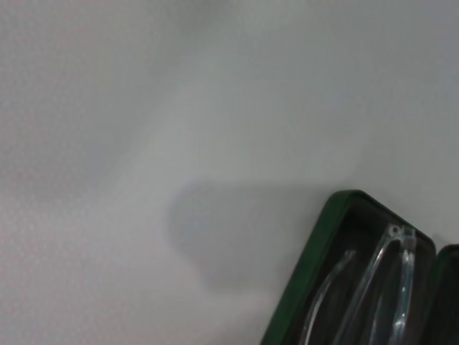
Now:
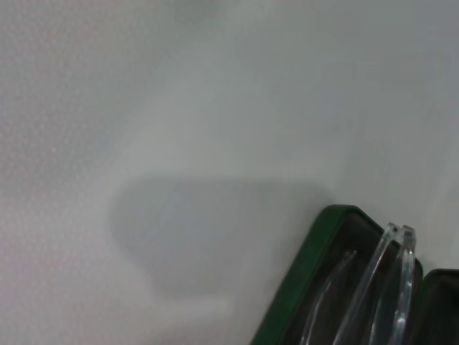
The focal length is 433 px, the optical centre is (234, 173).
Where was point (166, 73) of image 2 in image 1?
[170, 76]
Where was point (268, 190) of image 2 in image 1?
[274, 179]
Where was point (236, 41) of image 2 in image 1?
[235, 41]
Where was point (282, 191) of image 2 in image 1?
[289, 180]
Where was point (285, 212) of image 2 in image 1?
[293, 199]
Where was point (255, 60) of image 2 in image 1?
[255, 57]
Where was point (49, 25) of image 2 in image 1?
[61, 41]
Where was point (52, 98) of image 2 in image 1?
[68, 106]
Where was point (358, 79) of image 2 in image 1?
[359, 68]
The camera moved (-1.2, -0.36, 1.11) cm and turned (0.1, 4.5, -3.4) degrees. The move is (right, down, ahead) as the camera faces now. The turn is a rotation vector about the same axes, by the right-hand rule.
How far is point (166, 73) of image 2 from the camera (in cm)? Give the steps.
Same point in image 1: (170, 76)
Lens distortion: small
Corrected for the turn = (170, 76) rotated by (-0.1, -4.5, 3.4) degrees = (141, 71)
Disparity in x = 141 - 166 = -25 px
Pixels from centre = 141 - 234 = -93 px
Depth = (focal length × move right - pixels from centre × move ahead) / disparity = (433 × (-1.2) - (-93) × 1.11) / (-25) = (-519.6 - (-103.23)) / (-25) = -416.37 / (-25) = 16.7 cm
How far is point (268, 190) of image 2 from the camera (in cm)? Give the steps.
Same point in image 1: (274, 179)
Lens distortion: small
Corrected for the turn = (274, 179) rotated by (-0.1, -4.5, 3.4) degrees = (239, 181)
Disparity in x = 239 - 268 = -29 px
Pixels from centre = 239 - 234 = 5 px
Depth = (focal length × move right - pixels from centre × move ahead) / disparity = (433 × (-1.2) - 5 × 1.11) / (-29) = (-519.6 - 5.55) / (-29) = -525.15 / (-29) = 18.1 cm
